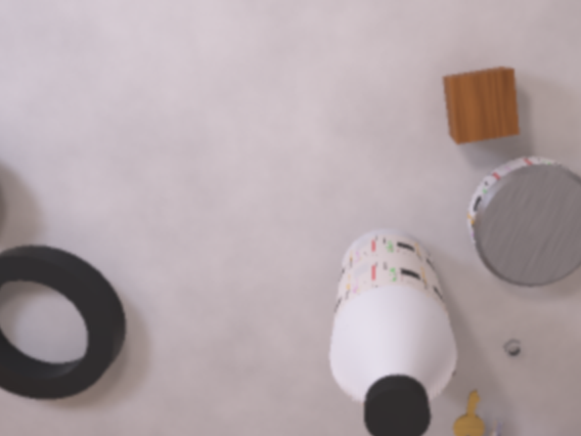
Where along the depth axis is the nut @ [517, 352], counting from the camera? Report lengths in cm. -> Around 44 centimeters
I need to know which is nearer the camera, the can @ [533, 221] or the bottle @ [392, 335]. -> The bottle
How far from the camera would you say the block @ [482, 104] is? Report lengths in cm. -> Around 37 centimeters
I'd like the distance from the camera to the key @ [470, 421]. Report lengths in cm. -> Around 46 centimeters
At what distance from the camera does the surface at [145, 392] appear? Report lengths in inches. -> Around 19 inches
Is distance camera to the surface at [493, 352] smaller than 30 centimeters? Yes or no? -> No
